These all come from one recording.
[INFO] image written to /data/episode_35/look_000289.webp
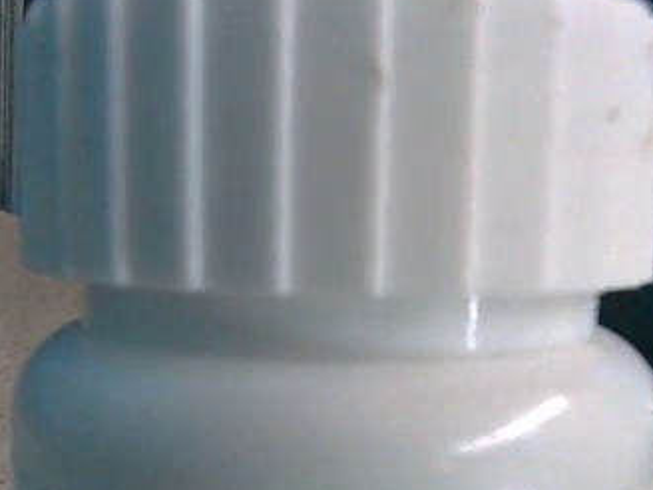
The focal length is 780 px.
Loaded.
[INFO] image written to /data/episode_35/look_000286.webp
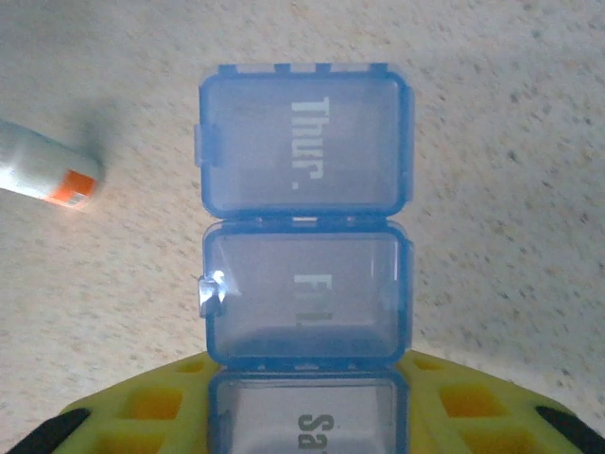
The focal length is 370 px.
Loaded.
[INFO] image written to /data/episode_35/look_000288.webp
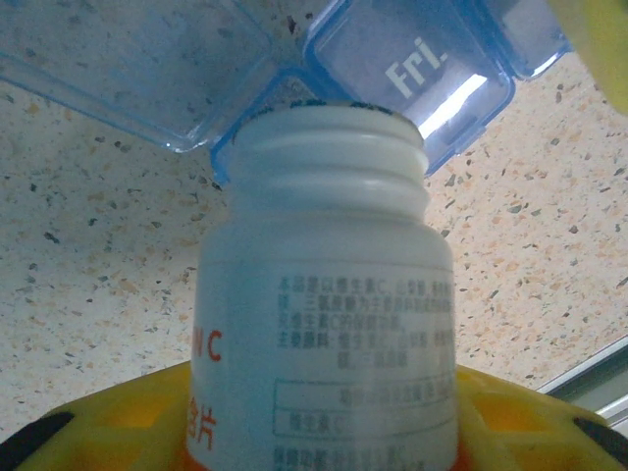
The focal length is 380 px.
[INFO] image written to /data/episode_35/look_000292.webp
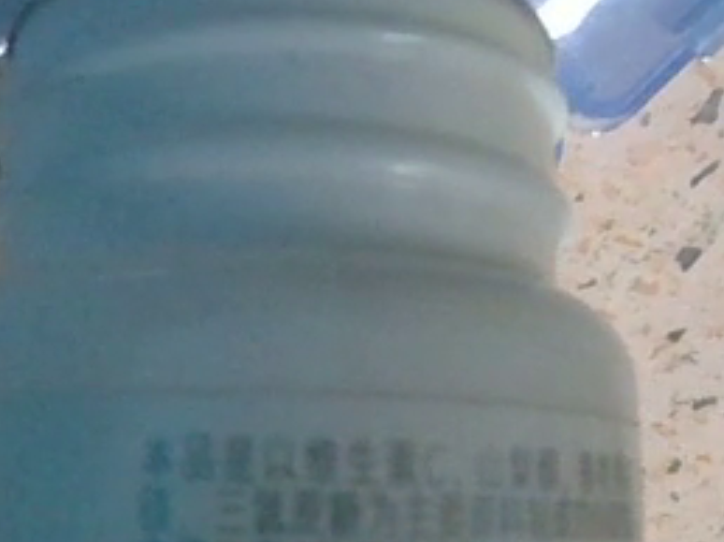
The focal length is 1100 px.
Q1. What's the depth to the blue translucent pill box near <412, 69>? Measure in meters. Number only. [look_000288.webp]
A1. 0.080

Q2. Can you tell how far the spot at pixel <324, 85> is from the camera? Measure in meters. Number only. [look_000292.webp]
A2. 0.064

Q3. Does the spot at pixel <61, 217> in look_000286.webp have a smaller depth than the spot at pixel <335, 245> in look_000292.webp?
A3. no

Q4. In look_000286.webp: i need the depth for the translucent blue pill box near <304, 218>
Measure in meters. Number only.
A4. 0.069

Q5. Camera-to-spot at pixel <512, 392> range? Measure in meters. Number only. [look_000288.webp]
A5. 0.075

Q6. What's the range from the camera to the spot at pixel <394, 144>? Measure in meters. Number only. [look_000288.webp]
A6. 0.066

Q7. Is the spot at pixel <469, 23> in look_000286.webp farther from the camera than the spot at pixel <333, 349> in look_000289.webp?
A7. yes

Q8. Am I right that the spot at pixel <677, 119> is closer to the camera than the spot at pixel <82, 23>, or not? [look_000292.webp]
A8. no

